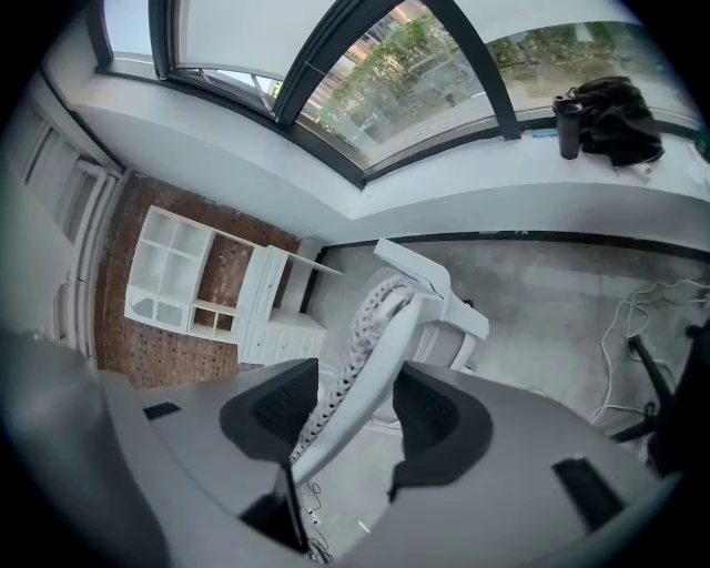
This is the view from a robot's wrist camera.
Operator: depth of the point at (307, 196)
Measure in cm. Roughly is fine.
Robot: about 93cm
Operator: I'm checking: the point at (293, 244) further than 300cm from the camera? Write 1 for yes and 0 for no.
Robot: 0
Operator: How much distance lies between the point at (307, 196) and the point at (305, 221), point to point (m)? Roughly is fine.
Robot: about 0.44m
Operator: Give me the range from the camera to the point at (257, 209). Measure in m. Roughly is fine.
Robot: about 1.33m
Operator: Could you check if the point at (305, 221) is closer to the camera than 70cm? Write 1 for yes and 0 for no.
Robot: 0
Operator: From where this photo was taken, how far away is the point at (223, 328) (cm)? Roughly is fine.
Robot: about 150cm
